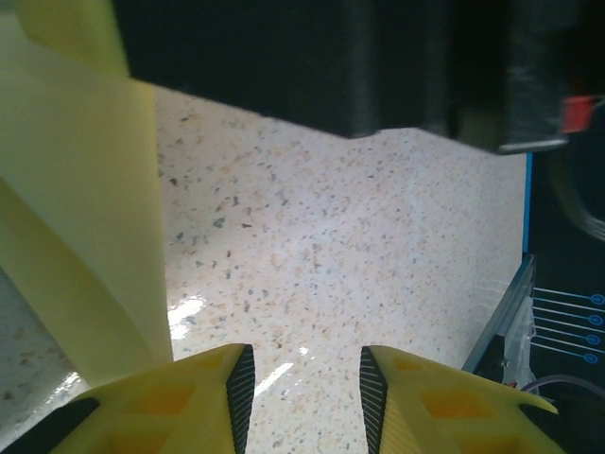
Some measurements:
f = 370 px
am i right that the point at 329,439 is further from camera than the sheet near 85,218 Yes.
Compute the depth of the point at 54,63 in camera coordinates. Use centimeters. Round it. About 8cm from the camera.
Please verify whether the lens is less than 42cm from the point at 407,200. Yes.
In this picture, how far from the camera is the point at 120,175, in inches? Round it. The depth is 4in.
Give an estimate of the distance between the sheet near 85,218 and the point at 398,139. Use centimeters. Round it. I'd say 17cm.
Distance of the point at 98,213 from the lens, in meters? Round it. 0.09m.
